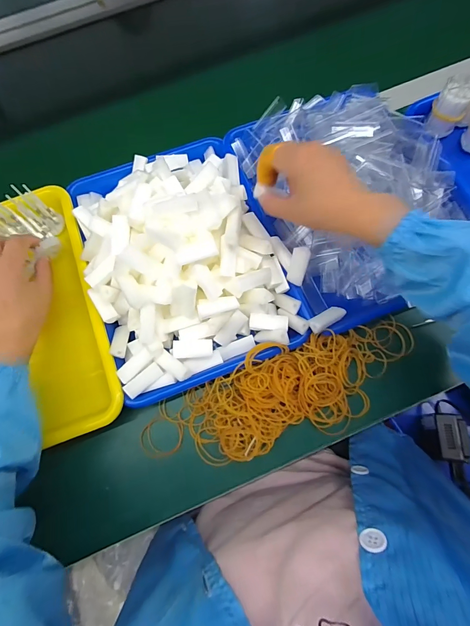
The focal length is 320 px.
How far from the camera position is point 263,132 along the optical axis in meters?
0.46

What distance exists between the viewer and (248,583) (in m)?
0.25

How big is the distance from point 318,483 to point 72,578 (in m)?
0.85

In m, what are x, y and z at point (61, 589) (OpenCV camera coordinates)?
(-0.162, 0.258, 0.294)

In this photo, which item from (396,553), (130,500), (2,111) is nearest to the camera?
(396,553)

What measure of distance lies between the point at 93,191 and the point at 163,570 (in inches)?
18.63

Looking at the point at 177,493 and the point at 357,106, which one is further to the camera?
the point at 357,106

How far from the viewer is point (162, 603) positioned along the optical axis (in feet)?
0.84

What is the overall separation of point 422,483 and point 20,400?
1.430 feet

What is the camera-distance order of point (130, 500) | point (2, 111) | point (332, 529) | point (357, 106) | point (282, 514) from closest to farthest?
1. point (332, 529)
2. point (282, 514)
3. point (130, 500)
4. point (357, 106)
5. point (2, 111)

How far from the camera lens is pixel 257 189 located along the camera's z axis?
34.8 cm

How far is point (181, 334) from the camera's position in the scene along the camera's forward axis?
1.231 feet

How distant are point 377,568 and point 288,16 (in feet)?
6.84

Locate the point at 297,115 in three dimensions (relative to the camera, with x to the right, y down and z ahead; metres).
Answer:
(0.089, -0.283, 0.451)

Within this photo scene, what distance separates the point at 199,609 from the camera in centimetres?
23.1

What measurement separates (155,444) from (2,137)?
1.47 m

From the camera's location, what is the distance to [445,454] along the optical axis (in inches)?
21.12

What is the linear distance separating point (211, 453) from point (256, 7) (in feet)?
6.32

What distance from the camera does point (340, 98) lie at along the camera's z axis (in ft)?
1.46

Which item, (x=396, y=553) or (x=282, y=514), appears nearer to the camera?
(x=396, y=553)

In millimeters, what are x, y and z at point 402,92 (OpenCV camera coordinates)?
(272, -358, 513)

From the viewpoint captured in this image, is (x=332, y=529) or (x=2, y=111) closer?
(x=332, y=529)

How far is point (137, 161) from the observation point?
44.5 centimetres
